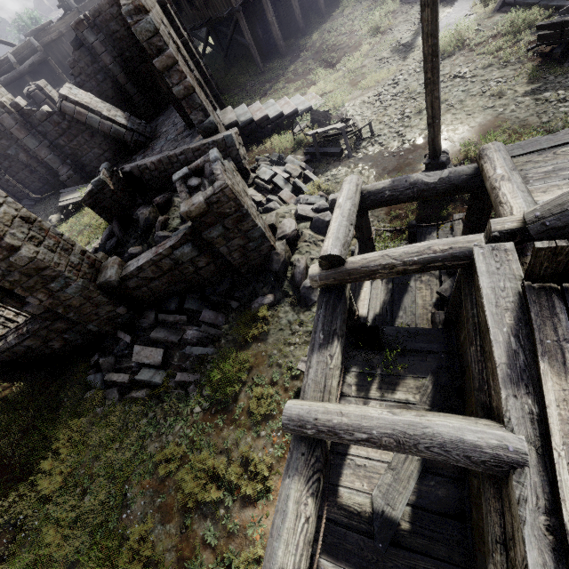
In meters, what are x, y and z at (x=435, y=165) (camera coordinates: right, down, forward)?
(3.96, -3.12, 7.48)

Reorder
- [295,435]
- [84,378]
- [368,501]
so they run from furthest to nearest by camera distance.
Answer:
[84,378] > [368,501] > [295,435]

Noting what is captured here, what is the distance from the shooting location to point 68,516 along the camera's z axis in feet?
21.1

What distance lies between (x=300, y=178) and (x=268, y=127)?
535 centimetres

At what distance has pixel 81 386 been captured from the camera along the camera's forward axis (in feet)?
28.2

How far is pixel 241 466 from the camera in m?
5.90

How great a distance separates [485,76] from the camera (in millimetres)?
10297

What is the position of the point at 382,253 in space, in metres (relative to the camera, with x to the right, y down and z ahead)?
(1.39, -0.43, 4.03)

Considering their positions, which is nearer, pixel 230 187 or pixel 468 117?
pixel 230 187

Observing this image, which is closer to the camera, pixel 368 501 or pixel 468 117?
pixel 368 501

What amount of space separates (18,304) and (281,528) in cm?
878

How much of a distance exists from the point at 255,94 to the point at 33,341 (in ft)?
62.9

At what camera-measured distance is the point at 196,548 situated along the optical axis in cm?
547

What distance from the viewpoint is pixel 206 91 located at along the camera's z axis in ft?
48.5

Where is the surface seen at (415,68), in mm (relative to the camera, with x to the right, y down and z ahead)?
(5848, -9654, 12688)

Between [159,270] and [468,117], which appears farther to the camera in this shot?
[468,117]

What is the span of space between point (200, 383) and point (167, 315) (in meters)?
2.35

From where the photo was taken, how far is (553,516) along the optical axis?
199cm

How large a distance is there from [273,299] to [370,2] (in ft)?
80.1

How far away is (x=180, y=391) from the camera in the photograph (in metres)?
7.57

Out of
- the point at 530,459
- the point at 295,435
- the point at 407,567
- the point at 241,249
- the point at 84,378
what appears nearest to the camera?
the point at 530,459

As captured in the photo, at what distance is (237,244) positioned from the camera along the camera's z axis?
779 centimetres

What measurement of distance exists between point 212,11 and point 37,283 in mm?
24424
